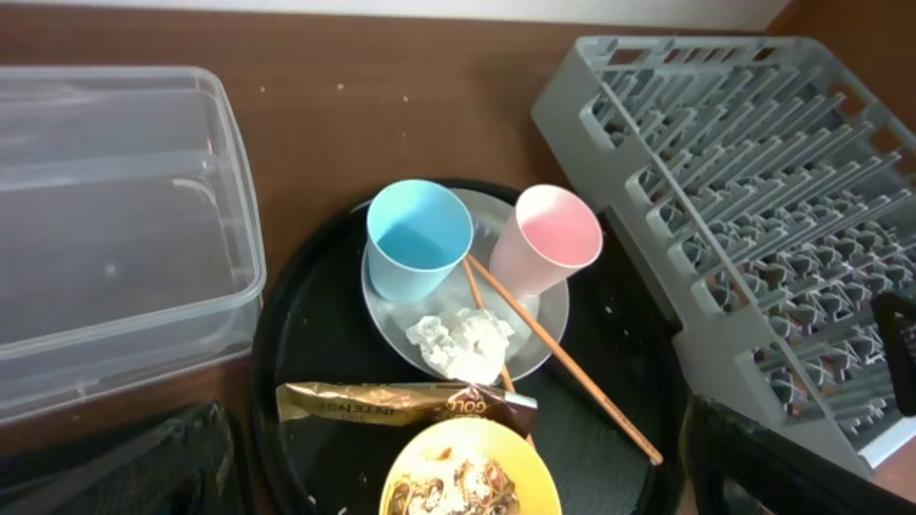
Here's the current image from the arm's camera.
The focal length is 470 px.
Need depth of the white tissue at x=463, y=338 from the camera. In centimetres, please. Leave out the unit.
34.4
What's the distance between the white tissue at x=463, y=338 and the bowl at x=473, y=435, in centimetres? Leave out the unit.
6.9
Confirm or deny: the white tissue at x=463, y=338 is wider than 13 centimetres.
no
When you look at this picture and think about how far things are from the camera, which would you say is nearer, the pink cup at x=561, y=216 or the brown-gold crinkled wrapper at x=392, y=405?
brown-gold crinkled wrapper
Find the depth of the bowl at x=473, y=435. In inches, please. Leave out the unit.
12.9
